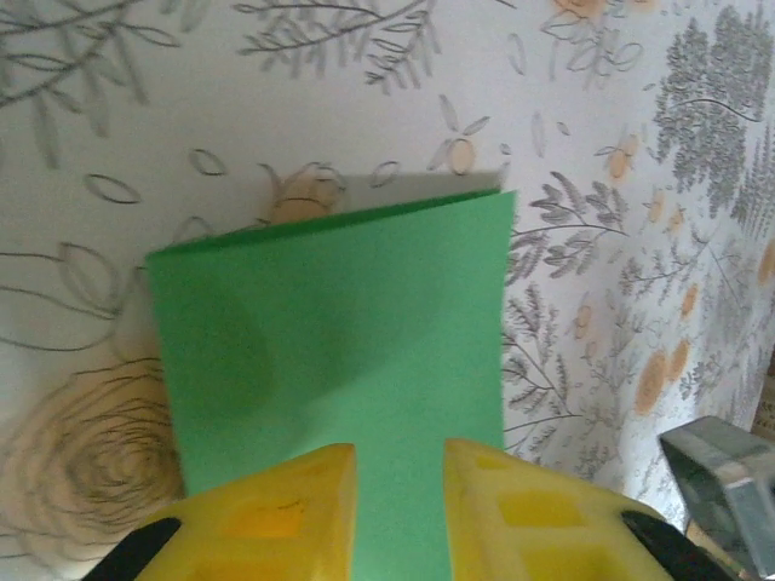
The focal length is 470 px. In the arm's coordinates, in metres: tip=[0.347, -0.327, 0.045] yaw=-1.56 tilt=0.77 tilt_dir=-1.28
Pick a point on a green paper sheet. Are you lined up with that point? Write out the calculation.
Green paper sheet: pixel (348, 327)
Where the gripper would land if it went straight down: (334, 421)
Error right in the picture ~ 0.004 m
Error up in the picture ~ 0.023 m
Picture right, in the arm's axes = (cos(yaw), sin(yaw)) = (cos(-1.56), sin(-1.56)) = (0.011, -1.000)
Picture up, in the arm's axes = (-sin(yaw), cos(yaw)) = (1.000, 0.011)
Move = error right * picture right + error up * picture up = 0.004 * (0.011, -1.000) + 0.023 * (1.000, 0.011) = (0.023, -0.004) m
Target = tip + move = (0.347, -0.327) + (0.023, -0.004) = (0.370, -0.331) m
Distance to move = sqrt(0.023**2 + (-0.004)**2) = 0.023 m
Lined up (within 0.02 m)? 0.023 >= 0.02, so no
